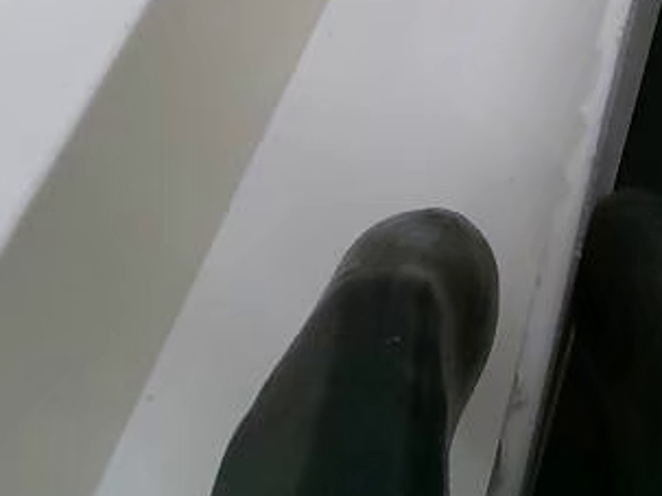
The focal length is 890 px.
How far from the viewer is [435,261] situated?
0.078 meters

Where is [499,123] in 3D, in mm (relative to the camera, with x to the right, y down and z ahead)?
(29, -21, 148)

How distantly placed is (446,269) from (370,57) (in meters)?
0.101

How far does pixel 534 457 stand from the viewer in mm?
84

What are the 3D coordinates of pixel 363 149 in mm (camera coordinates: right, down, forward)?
(6, -18, 161)

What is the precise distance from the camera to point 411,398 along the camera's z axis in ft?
0.211

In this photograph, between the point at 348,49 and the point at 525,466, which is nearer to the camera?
the point at 525,466

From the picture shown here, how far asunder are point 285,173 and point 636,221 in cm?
9.8

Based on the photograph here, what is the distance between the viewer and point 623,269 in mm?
75

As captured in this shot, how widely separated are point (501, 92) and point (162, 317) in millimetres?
70

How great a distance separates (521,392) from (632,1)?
0.062 meters

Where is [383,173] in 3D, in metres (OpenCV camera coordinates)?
(0.009, -0.013, 0.155)

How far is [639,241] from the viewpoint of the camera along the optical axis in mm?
75

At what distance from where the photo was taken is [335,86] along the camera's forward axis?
173 mm

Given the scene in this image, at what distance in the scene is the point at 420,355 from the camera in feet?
0.222

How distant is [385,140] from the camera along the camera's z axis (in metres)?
0.159

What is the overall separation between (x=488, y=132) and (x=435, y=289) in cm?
8.0

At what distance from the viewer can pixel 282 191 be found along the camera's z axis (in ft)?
0.547

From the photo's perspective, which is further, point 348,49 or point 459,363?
point 348,49
